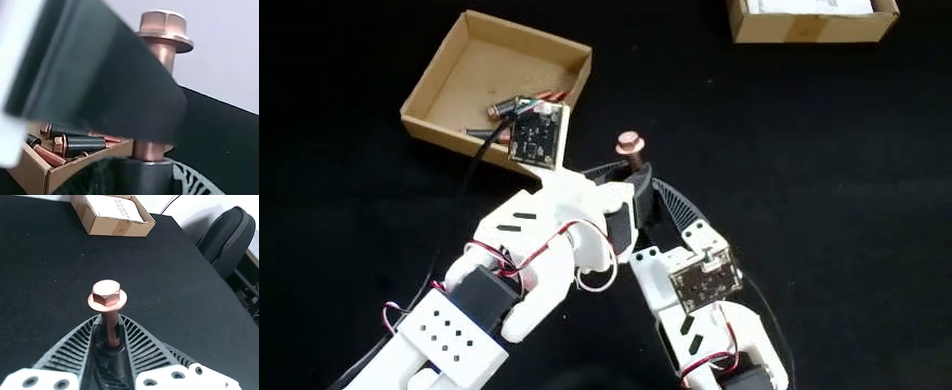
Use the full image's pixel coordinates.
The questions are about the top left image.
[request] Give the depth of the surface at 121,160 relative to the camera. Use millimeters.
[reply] about 121 mm
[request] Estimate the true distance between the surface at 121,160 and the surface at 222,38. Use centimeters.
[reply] about 38.9 cm
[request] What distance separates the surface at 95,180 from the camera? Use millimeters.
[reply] about 112 mm
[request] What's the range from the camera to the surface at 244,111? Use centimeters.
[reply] about 51.9 cm
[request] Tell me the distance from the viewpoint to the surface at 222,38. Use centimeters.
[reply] about 47.6 cm
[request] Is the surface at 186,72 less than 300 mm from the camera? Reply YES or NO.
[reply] NO
